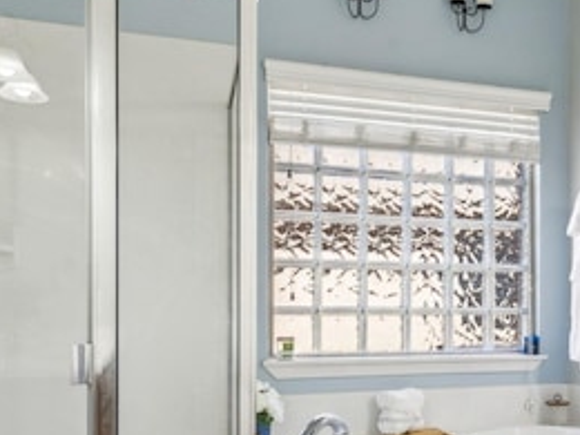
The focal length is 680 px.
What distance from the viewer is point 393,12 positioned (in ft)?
9.62

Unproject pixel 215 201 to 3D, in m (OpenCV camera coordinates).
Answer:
(-0.18, -0.03, 1.85)

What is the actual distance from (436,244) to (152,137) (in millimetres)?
1525

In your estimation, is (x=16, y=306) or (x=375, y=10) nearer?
(x=16, y=306)

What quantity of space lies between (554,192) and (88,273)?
2.09 meters

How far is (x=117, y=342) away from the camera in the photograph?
5.61 ft

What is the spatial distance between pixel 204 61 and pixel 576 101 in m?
1.85

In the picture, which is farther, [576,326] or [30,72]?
[576,326]

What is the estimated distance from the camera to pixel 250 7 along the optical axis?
1836 mm

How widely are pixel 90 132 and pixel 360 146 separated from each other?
1.28 meters

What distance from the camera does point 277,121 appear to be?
2.79 metres

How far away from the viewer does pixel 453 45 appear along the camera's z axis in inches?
117

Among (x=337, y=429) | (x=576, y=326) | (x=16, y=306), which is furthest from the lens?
(x=576, y=326)

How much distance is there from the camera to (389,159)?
2984 millimetres

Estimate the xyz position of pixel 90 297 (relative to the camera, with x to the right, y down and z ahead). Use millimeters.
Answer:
(-473, 203, 1746)

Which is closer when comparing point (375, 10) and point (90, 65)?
point (90, 65)

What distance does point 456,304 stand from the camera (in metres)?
2.96

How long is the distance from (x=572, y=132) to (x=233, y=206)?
1871mm

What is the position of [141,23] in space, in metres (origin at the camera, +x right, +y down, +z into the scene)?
(-0.35, -0.46, 1.82)

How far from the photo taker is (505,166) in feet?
9.95

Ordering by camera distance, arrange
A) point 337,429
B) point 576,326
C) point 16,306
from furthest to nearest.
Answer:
1. point 576,326
2. point 16,306
3. point 337,429

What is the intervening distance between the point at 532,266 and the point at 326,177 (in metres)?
1.02

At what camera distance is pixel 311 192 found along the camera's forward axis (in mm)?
2893
